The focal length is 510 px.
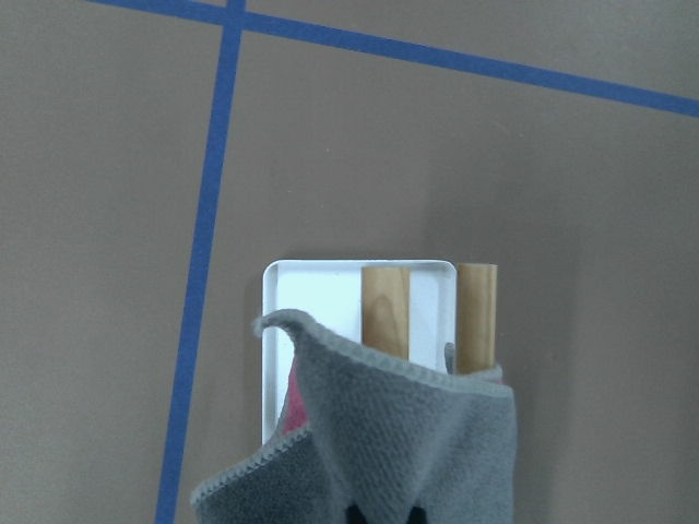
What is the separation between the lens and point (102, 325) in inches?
10.38

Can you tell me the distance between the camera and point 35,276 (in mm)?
259

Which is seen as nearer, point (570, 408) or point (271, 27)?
point (271, 27)

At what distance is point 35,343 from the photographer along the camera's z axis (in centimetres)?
26.0

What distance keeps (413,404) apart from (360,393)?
0.035ft

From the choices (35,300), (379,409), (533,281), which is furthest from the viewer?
(533,281)

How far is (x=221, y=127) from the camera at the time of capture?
0.27 m

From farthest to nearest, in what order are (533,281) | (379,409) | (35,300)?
1. (533,281)
2. (35,300)
3. (379,409)

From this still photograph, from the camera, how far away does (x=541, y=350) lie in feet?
0.97

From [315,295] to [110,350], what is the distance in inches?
4.33

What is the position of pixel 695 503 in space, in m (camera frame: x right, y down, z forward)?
(0.213, 0.147, 0.310)

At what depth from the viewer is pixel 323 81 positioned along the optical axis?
10.80 inches

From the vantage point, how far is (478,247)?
28.8cm

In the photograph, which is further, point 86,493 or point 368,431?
point 86,493

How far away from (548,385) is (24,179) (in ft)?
1.00

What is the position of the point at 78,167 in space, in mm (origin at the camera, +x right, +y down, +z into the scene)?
(-139, -50, 260)

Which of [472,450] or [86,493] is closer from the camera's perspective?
[472,450]

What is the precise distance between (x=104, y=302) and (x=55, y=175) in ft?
0.23

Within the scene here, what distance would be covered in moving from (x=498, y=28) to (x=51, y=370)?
0.995 ft

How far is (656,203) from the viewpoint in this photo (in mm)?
301

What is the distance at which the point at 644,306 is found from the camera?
11.90 inches

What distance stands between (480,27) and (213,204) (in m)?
0.18

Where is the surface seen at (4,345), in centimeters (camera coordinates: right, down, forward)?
(-17.6, 4.1, 25.8)
